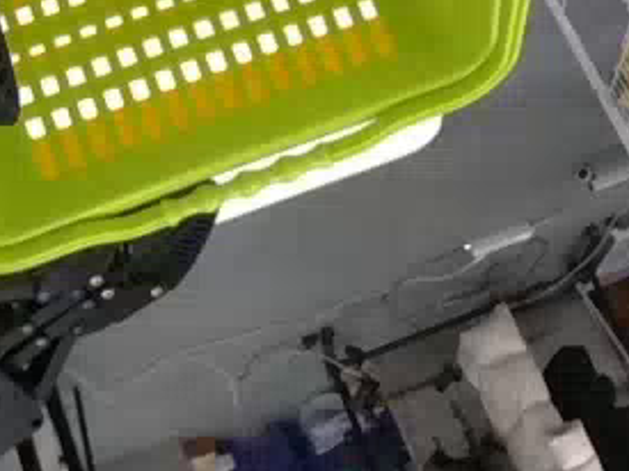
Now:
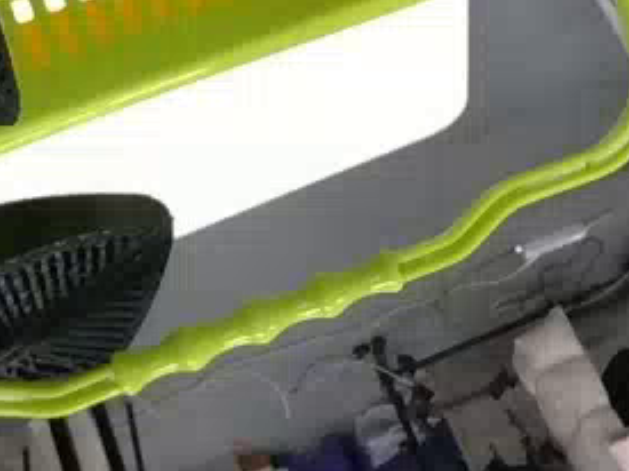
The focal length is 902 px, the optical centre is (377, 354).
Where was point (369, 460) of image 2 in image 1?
[313, 448]
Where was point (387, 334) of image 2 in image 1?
[335, 325]
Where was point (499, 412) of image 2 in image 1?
[444, 405]
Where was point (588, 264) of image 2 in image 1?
[534, 262]
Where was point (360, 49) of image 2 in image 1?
hidden
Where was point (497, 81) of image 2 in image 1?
hidden
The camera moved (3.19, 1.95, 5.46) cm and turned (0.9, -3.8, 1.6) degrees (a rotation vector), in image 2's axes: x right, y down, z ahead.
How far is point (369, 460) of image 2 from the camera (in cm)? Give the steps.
Match in image 1: (313, 448)
Lens distortion: small
Corrected for the turn = (313, 448) rotated by (-0.9, 3.8, -1.6) degrees = (376, 463)
Parallax in x = 376 − 369 = 7 px, too small to triangulate
Depth ≈ 421.5 cm
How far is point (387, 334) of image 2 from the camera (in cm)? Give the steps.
Match in image 1: (335, 325)
Lens distortion: small
Corrected for the turn = (335, 325) rotated by (-0.9, 3.8, -1.6) degrees = (394, 340)
Parallax in x = 394 − 387 = 7 px, too small to triangulate
Depth ≈ 331.5 cm
